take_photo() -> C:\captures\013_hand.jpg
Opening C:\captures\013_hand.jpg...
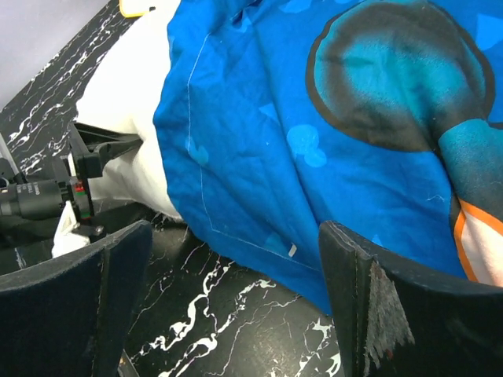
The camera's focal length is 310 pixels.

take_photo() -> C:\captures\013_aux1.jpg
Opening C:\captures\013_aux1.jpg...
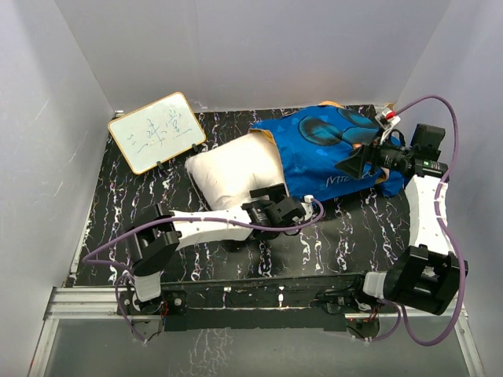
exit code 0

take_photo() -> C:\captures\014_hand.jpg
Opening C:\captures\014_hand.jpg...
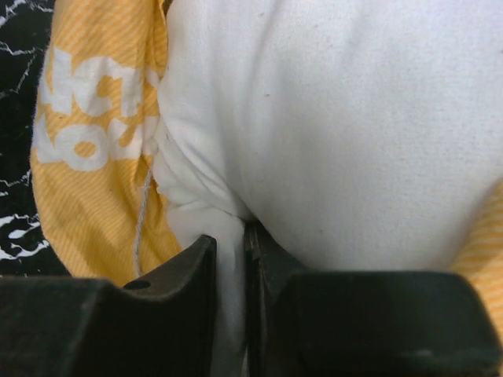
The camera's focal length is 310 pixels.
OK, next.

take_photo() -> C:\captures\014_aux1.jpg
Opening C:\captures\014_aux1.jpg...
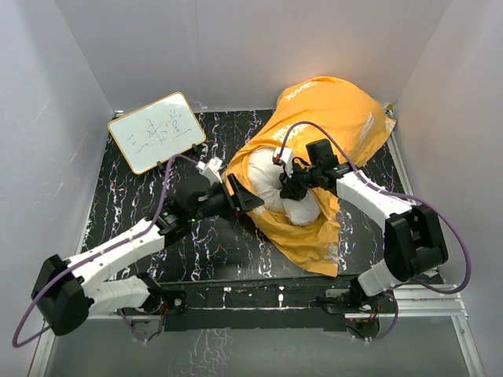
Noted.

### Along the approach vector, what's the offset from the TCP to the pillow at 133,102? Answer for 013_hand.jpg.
~7.3 inches

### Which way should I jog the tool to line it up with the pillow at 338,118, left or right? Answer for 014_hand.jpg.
Right

